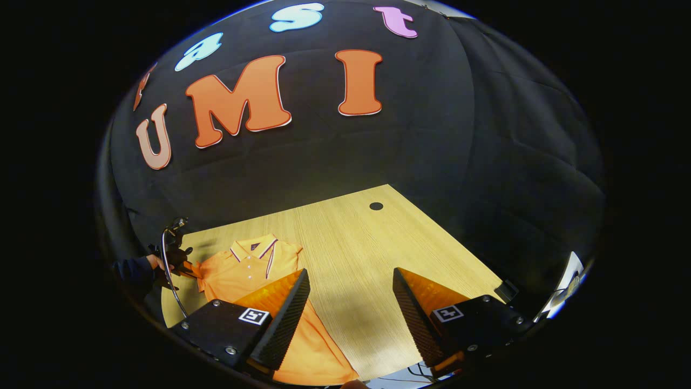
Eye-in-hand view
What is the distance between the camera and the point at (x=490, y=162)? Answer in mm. 467 mm
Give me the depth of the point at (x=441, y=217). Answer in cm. 75.5 cm
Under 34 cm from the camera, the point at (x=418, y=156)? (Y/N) N
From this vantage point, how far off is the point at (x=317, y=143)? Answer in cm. 55.7 cm
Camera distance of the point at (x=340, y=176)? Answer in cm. 68.0 cm
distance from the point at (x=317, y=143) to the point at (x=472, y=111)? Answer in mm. 595 mm
